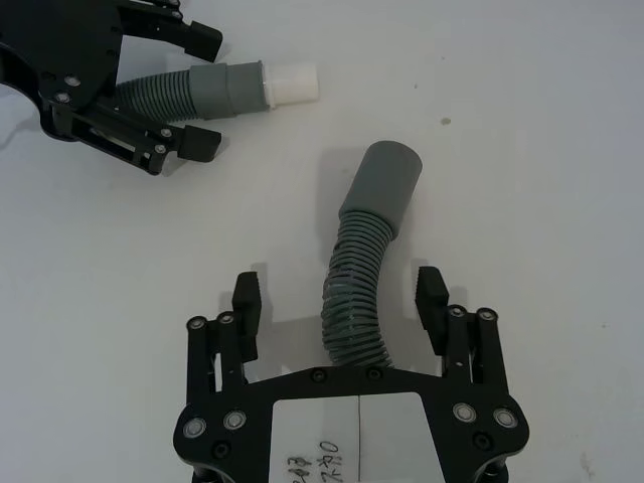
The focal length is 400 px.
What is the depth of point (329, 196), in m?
0.177
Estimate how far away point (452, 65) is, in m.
0.198
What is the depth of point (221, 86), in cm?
18.0
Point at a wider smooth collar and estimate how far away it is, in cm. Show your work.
Position in the image: (387, 185)
Edges: (355, 175), (410, 196)
Size in the image = √((410 − 355)² + (196 − 175)²) = 59 px
Physical size ≈ 2.4 cm
Depth = focal length × physical size / size in the image = 400 × 2.4 / 59 = 16.3 cm
